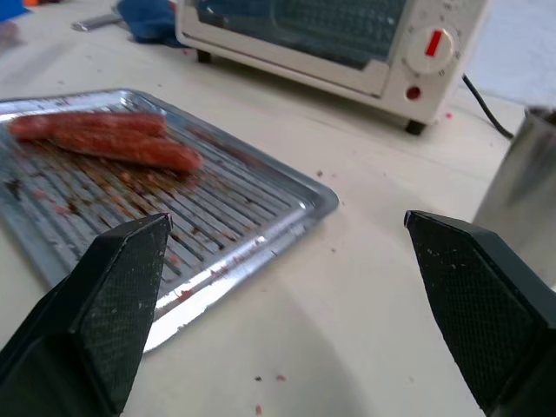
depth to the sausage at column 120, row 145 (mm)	220
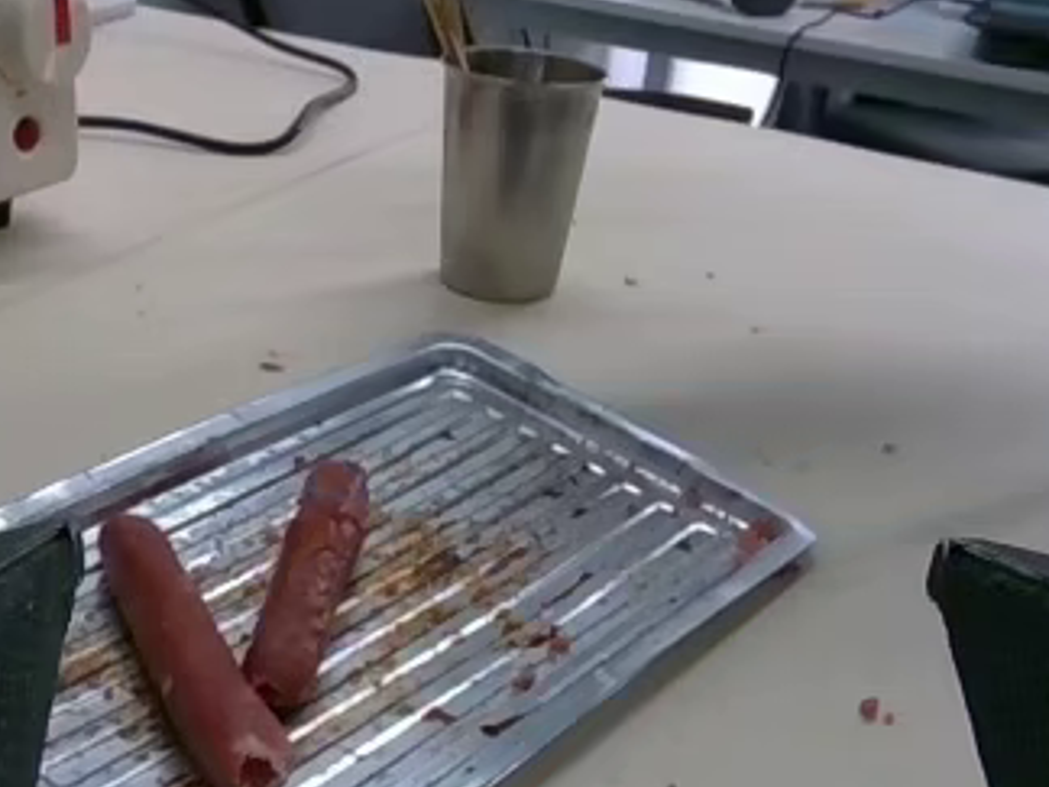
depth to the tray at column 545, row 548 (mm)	330
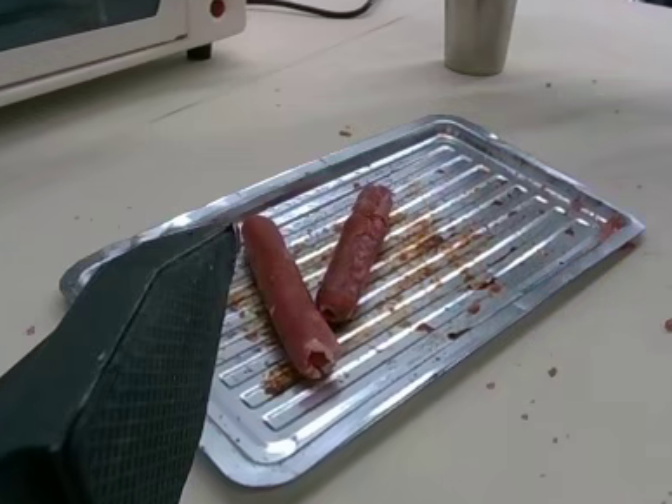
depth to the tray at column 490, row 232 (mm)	319
